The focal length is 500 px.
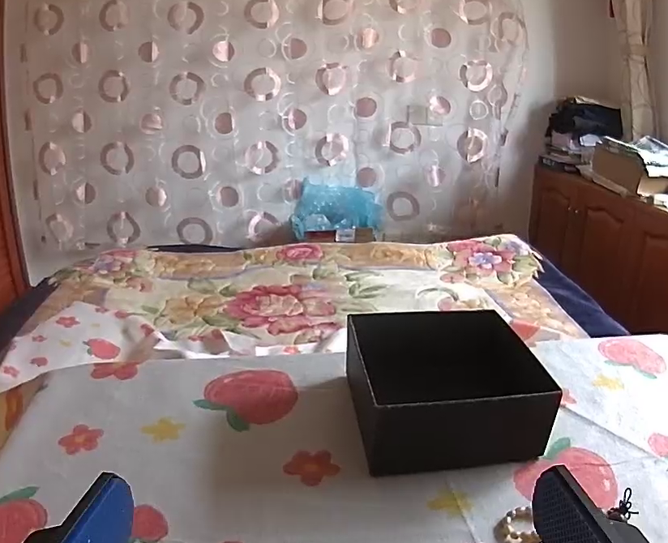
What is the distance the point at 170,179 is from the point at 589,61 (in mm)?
2097

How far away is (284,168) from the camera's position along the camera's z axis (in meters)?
2.172

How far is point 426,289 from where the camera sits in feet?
4.366

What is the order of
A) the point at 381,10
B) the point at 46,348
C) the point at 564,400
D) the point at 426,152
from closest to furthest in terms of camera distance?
the point at 564,400
the point at 46,348
the point at 381,10
the point at 426,152

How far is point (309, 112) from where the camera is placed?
6.900 feet

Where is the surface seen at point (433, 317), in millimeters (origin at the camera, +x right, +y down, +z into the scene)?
(81, 37, 403)

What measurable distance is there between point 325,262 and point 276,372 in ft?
3.454

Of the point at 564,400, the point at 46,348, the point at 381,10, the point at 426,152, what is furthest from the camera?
the point at 426,152

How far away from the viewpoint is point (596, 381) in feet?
1.335

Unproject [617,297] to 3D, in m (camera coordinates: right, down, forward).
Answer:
(1.106, 0.075, 1.728)

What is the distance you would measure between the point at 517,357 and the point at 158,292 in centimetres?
109.3

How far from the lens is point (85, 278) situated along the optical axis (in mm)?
1229

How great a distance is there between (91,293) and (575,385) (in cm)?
112.5

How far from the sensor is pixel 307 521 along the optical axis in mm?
266

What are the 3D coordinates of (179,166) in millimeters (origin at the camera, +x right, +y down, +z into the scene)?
(-668, -469, 2079)

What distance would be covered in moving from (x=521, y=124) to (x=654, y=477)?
2.213m

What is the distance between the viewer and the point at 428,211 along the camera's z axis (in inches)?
90.01

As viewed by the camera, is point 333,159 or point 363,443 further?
point 333,159

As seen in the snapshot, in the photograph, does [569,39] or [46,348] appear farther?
[569,39]

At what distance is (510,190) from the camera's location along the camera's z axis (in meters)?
2.312

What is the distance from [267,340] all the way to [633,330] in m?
1.390

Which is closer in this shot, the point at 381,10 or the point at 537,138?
the point at 381,10

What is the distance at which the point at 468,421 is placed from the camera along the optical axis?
0.291m
